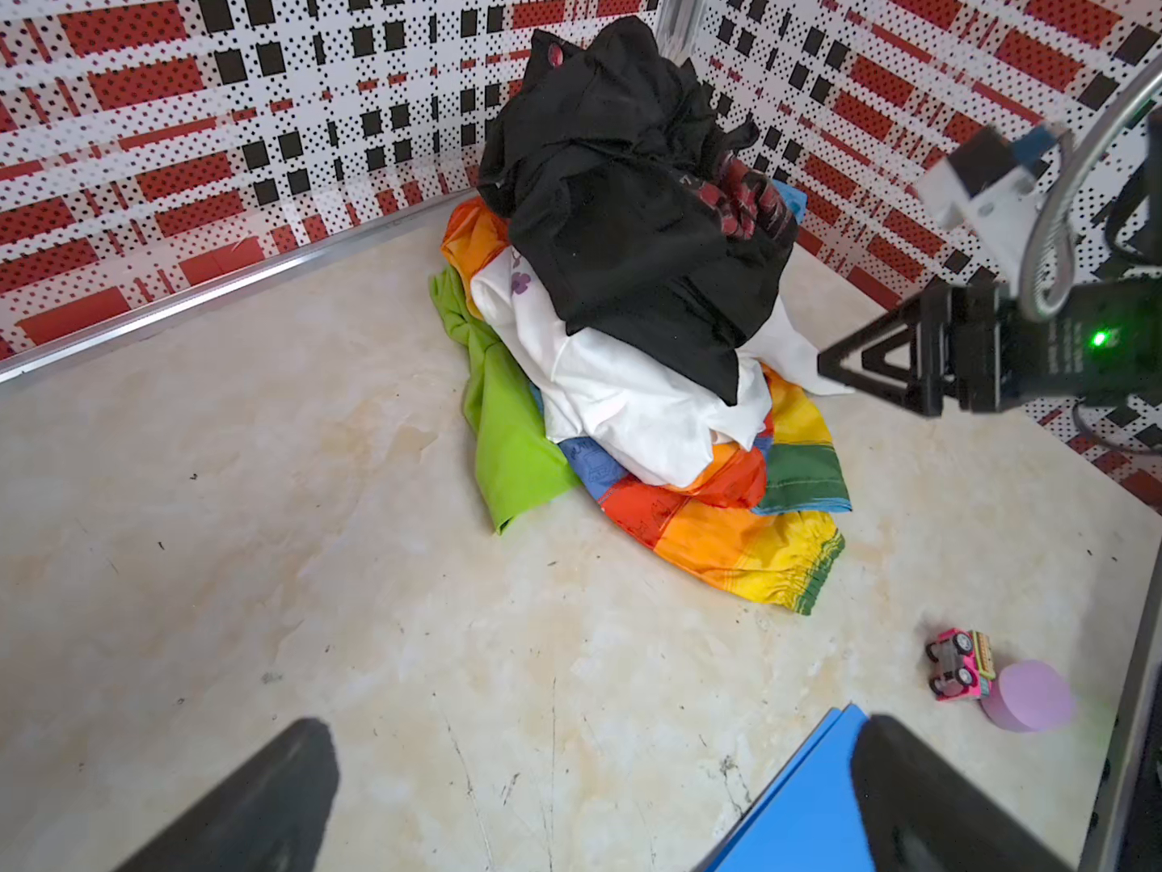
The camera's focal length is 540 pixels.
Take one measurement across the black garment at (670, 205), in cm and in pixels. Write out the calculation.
True size ≈ 22.6 cm
Edge pixels: (493, 127), (788, 257)
Size in the image = sqrt((788 - 493)^2 + (257 - 127)^2) = 322 px
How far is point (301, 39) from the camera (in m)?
0.434
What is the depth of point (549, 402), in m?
0.389
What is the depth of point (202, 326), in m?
0.442
